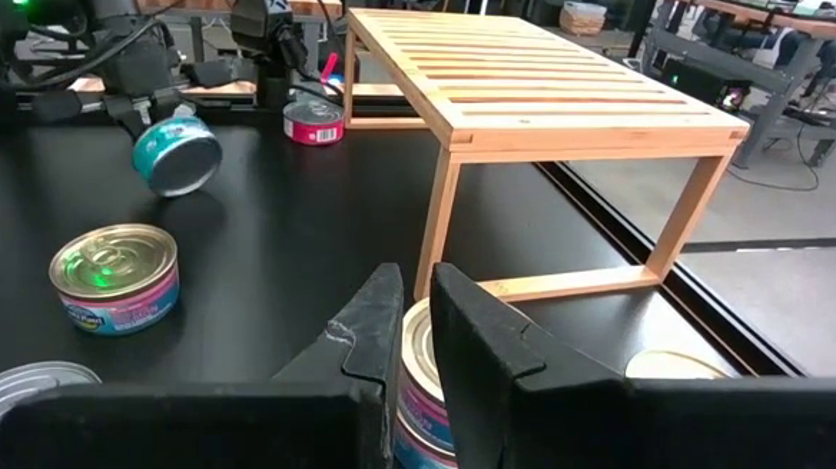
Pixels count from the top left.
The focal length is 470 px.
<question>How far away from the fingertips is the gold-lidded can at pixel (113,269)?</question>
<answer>30.9 centimetres</answer>
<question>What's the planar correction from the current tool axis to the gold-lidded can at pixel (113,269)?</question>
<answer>20.7 centimetres to the left, 10.5 centimetres down</answer>
